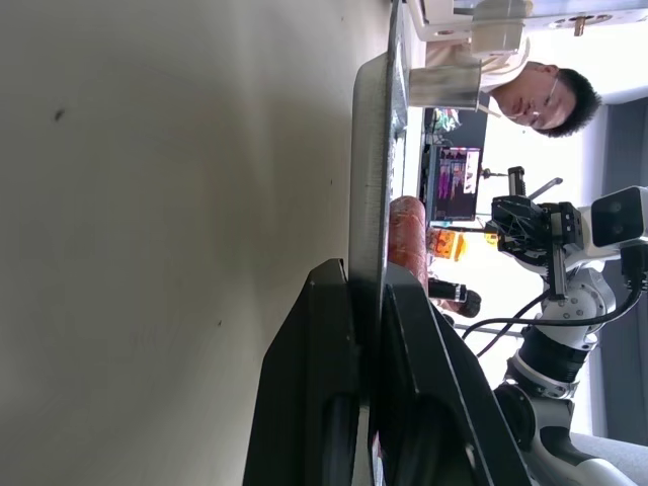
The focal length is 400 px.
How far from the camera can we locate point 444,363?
6.0 centimetres

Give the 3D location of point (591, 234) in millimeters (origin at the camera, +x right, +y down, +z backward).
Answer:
(231, -10, -336)

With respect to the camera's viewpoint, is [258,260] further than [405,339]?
Yes

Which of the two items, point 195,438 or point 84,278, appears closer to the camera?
point 84,278

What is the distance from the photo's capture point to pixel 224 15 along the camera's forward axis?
0.090 metres

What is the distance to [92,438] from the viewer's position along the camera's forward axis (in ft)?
0.218

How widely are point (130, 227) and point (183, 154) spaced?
2.0cm

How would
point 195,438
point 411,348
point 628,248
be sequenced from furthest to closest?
point 628,248, point 195,438, point 411,348

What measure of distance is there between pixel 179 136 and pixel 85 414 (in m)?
0.053

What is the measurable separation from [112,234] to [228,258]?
0.112ft

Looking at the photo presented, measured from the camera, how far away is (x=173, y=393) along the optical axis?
8.3 cm

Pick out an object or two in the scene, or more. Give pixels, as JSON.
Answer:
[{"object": "person", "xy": [537, 96]}]

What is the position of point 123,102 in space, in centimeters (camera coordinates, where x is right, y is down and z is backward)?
(-3.4, -2.4, -6.6)

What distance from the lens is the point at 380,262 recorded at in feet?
0.229

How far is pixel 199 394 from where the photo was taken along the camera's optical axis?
0.091 metres

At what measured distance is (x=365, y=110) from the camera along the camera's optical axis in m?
0.072

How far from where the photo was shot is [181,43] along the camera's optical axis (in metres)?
0.078
